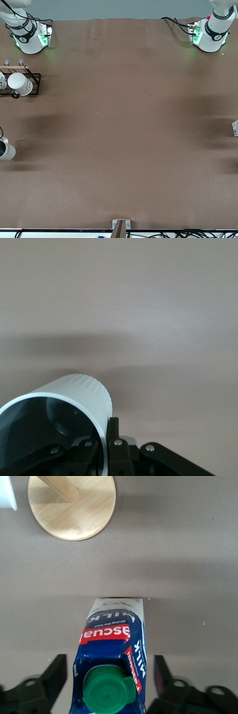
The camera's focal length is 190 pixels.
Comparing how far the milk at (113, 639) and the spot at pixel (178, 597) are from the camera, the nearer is the milk at (113, 639).
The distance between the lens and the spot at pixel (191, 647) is 0.325 m.
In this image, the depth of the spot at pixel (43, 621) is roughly 0.329 m.
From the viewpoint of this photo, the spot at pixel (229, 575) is 0.296 m away.
